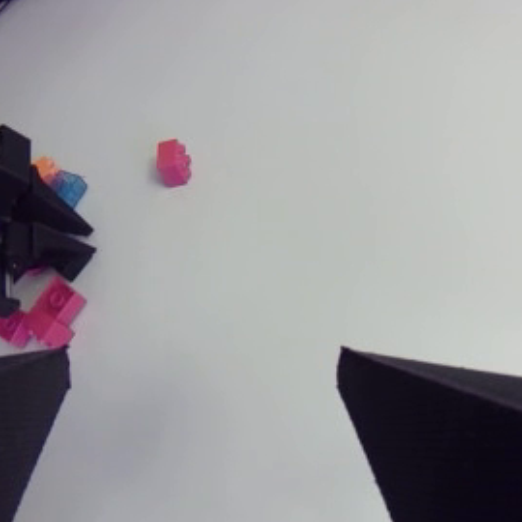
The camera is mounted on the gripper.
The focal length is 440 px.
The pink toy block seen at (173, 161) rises 0.032 metres from the table.
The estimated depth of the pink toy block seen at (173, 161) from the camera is 0.382 metres.
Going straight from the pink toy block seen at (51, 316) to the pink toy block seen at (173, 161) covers 0.170 metres.
